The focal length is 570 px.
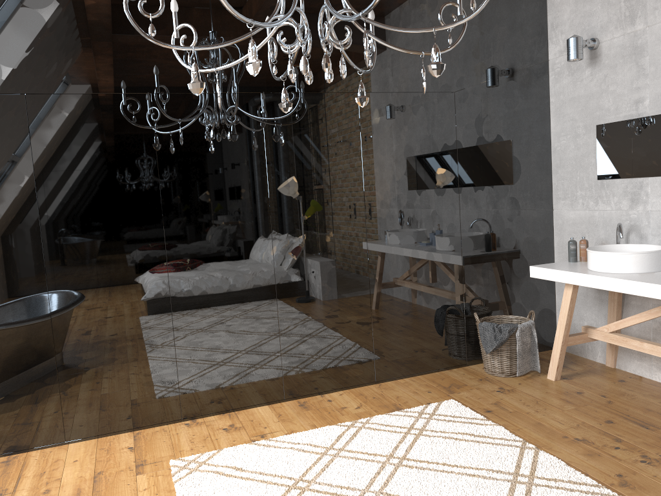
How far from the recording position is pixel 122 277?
11.1ft

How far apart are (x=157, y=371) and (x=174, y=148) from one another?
4.43ft

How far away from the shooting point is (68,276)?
129 inches

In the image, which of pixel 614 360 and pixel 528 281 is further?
pixel 528 281

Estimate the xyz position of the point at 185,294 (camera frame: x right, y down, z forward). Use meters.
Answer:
(-0.89, 0.28, 3.51)

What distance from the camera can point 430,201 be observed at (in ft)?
13.3

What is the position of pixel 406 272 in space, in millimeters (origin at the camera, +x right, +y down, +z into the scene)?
(534, 175, 4027)

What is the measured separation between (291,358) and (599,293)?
2232mm

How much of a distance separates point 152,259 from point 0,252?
80 centimetres

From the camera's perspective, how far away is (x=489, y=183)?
13.8ft

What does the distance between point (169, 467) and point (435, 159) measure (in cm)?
260

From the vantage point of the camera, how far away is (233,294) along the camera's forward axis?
3611 mm

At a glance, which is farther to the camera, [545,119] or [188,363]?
[545,119]

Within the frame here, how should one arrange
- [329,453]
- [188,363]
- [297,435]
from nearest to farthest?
[329,453] → [297,435] → [188,363]

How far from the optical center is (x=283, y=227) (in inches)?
145

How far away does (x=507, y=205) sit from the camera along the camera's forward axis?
4282 mm

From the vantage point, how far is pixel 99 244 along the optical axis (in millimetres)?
3317

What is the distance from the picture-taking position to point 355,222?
12.7 ft

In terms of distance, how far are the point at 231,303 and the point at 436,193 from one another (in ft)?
5.33

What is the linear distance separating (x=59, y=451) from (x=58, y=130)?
181 centimetres

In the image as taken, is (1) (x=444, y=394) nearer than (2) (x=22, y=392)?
No

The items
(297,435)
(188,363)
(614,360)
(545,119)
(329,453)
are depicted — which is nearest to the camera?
(329,453)

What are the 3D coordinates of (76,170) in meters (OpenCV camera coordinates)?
(-1.44, -0.44, 3.25)
